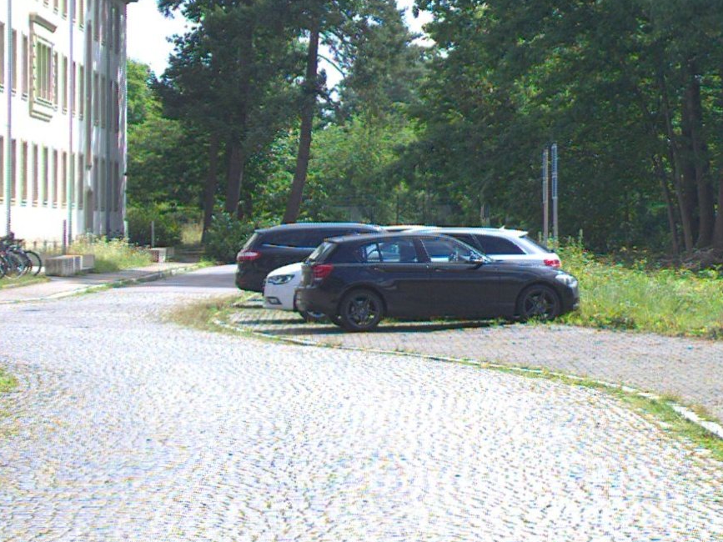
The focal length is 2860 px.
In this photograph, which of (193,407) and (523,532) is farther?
(193,407)

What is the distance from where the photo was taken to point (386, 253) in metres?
42.7

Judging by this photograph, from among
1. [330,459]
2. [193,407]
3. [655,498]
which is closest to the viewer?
[655,498]

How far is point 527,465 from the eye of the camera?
1870 cm

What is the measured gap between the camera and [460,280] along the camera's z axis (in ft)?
140

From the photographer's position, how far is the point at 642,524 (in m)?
15.3

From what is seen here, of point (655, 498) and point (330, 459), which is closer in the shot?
point (655, 498)

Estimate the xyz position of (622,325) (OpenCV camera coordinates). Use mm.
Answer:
(3852, 798, 42140)

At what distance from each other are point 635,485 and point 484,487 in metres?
1.15

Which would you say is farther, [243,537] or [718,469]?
[718,469]

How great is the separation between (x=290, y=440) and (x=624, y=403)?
21.9 ft

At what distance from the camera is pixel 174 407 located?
24151mm

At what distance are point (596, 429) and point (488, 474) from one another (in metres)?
4.56

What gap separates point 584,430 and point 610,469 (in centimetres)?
339

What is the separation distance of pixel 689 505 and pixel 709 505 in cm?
14

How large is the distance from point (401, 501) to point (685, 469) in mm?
3569

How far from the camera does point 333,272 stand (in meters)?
42.6

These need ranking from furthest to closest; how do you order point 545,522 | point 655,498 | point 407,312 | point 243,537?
point 407,312 > point 655,498 > point 545,522 > point 243,537

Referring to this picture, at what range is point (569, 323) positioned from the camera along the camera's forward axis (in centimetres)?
4228

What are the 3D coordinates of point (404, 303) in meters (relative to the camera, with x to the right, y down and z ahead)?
(0.64, 0.48, 42.49)

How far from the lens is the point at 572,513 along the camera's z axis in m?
15.7

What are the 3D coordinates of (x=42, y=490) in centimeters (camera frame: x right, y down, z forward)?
(-185, 127, 1666)

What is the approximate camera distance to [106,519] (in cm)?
1505
